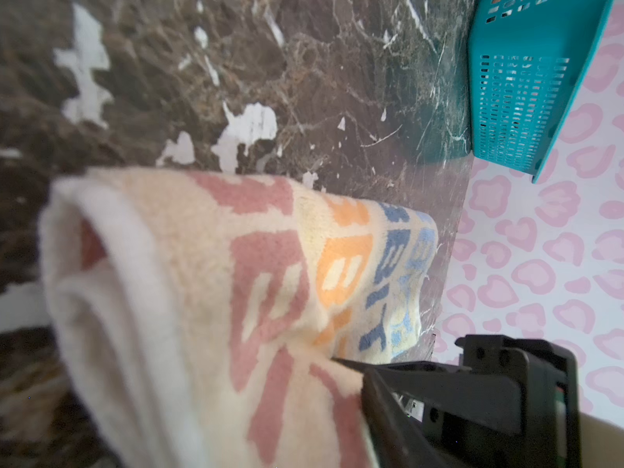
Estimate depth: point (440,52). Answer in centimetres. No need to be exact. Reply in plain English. The camera is 24 centimeters from point (440,52).
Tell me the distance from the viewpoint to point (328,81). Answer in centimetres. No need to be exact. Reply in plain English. 12 centimeters.
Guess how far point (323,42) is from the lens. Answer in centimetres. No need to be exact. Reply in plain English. 11 centimeters from the camera.
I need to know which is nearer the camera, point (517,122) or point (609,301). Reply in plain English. Point (517,122) is the nearer one.
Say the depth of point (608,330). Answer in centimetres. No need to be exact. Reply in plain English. It's roughly 55 centimeters from the lens.
